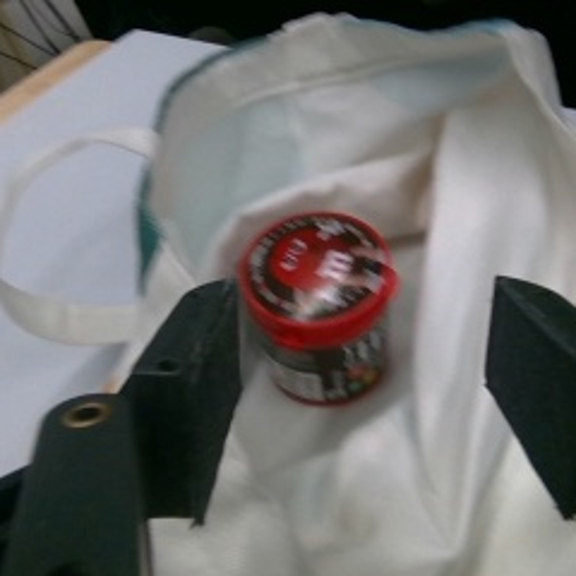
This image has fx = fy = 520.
the jar how wide
My estimate is 2.5 inches.

Need depth of the jar from the camera.
The depth is 8.1 inches.

Give me a length estimate for the jar.
3.6 inches, roughly.

